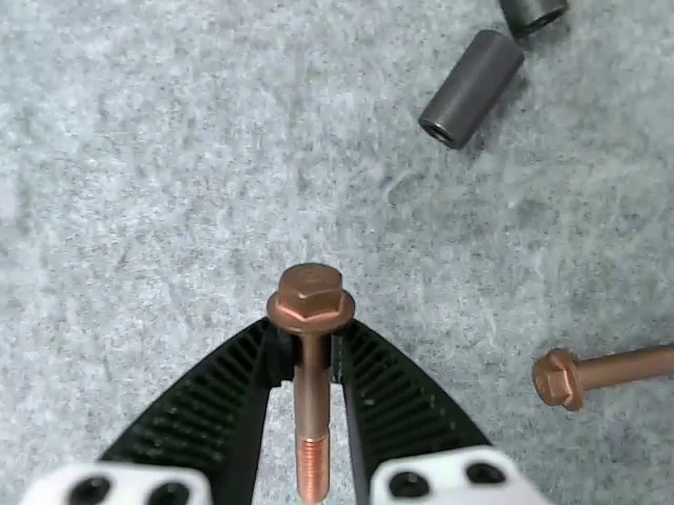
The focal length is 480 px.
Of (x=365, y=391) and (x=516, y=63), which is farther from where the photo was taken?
(x=516, y=63)

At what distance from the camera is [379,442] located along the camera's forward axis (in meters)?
0.087

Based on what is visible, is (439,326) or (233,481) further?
(439,326)

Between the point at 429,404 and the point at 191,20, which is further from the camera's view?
the point at 191,20

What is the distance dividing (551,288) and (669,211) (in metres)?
0.048

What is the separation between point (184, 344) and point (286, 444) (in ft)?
0.182

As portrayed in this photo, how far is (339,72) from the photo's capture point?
17.0cm

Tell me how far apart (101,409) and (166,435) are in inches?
4.82

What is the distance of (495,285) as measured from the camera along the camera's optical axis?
17.4 centimetres

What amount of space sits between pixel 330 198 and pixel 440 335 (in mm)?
65

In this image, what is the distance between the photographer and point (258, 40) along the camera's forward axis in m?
0.170

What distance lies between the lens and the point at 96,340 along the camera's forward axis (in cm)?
18.7

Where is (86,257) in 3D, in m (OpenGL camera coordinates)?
(-0.091, -0.004, -0.183)

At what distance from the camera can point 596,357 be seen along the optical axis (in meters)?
0.173

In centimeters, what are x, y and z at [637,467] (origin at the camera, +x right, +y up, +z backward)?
(11.6, -8.2, -17.6)

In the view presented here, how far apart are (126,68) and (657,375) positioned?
0.697 feet

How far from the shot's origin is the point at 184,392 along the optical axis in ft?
0.320

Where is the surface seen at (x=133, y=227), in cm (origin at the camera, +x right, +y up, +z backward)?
(-7.2, 0.7, -18.1)

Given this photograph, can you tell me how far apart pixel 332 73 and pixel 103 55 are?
8.4 centimetres

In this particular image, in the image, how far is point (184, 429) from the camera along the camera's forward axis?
88 mm

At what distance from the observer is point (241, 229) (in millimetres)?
179
